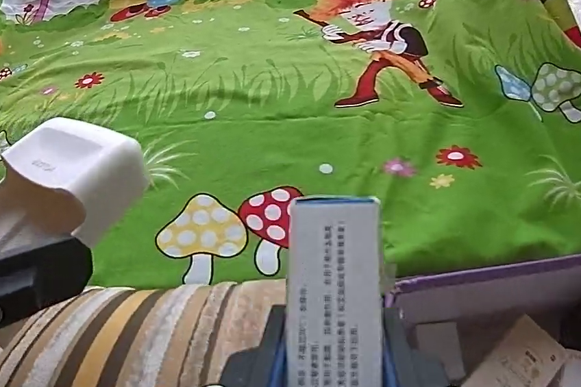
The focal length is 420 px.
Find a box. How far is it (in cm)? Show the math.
Position in the image: (335, 305)
Edge pixels: (286, 334), (381, 334)
Apparent size = 381 - 286 = 95 px
Actual size ≈ 2.3 cm
Depth = focal length × actual size / apparent size = 420 × 2.3 / 95 = 10.2 cm
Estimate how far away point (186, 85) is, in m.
0.389
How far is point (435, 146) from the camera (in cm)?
33.6
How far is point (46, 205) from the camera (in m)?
0.117
